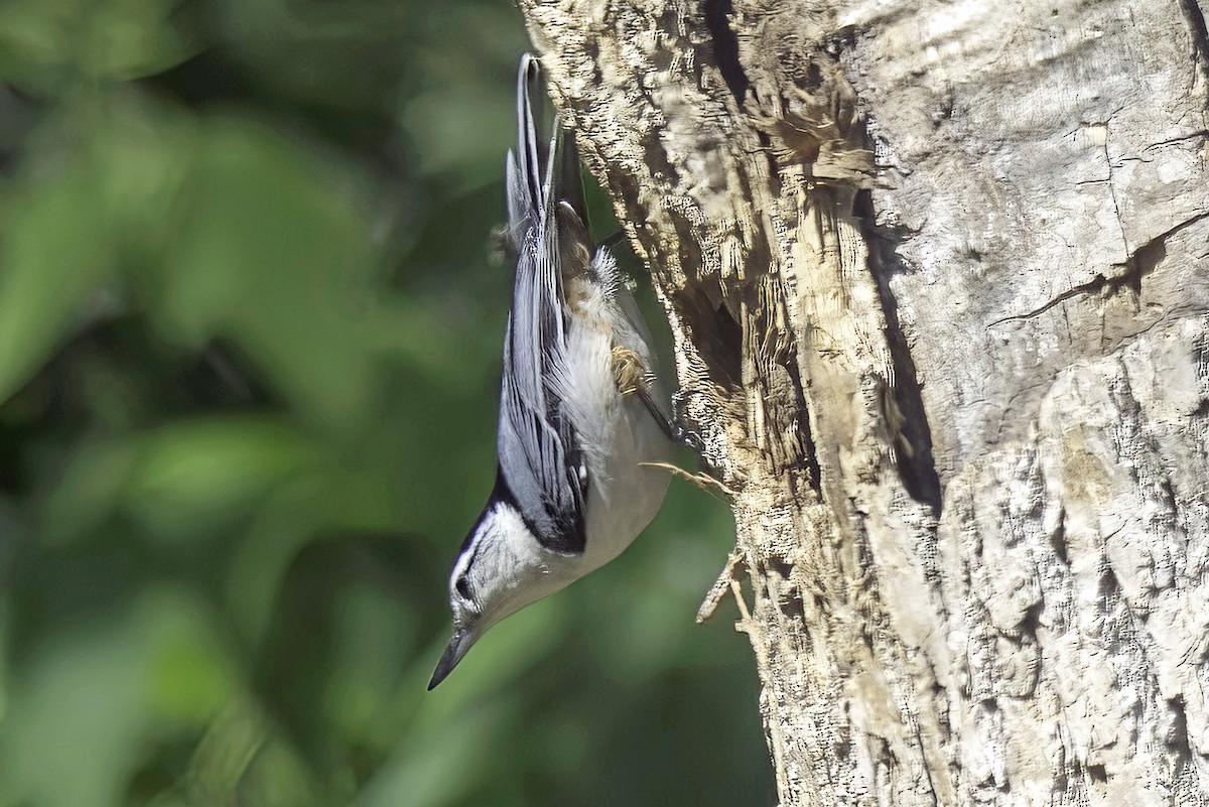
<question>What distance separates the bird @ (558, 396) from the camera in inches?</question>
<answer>12.8 inches</answer>
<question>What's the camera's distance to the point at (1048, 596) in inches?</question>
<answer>8.8 inches</answer>
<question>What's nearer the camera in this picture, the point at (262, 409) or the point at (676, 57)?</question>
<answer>The point at (676, 57)</answer>
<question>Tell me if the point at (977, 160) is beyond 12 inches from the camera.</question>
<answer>No</answer>
